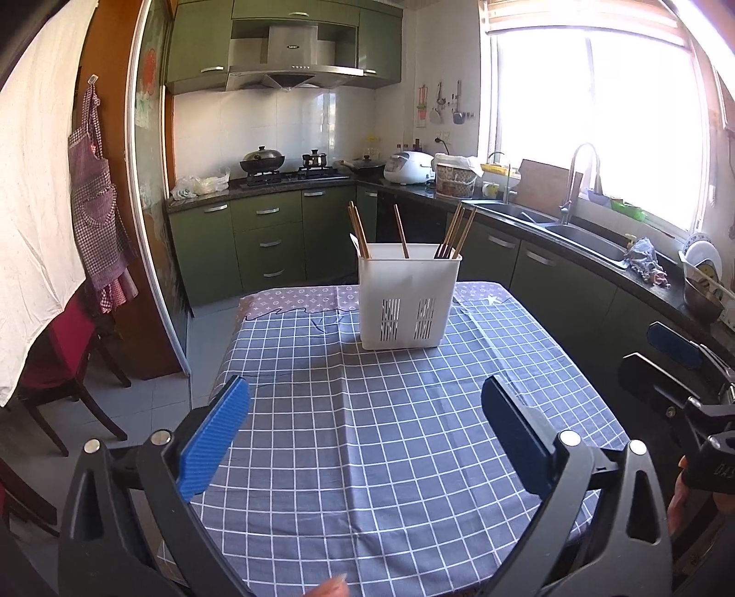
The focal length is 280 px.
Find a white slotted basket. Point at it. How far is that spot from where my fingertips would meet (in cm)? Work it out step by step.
Where the fingertips would meet: pixel (364, 374), depth ≈ 13.1 cm
White slotted basket: pixel (404, 295), depth ≈ 39.8 cm
Forward = object depth - fingertip depth = 39.8 - 13.1 = 26.7 cm
Right of the fingertips ≈ 5.6 cm
Down from the fingertips ≈ -4.2 cm
Distance = √(forward² + right² + down²) = √(26.7² + 5.6² + (-4.2)²) = 27.6 cm
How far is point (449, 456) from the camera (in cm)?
28.4
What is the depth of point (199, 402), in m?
1.140
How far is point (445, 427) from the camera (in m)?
0.321
